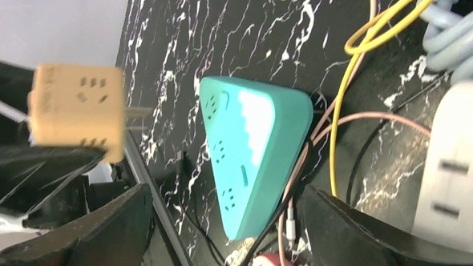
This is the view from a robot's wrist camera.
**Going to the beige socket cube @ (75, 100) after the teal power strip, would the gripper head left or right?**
left

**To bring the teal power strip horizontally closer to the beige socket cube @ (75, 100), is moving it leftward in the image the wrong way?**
no

